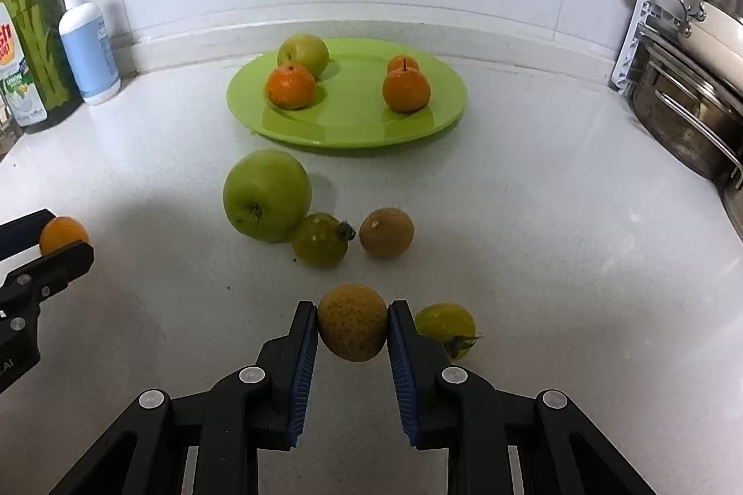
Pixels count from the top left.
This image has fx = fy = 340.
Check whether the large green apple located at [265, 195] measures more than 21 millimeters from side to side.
Yes.
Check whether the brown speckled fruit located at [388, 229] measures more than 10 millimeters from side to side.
Yes.
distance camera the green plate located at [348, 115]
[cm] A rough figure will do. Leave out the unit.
28
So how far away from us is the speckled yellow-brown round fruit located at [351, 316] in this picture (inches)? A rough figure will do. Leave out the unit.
4
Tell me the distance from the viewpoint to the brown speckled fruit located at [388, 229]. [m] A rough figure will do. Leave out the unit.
0.17
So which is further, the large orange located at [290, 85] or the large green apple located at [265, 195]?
large orange
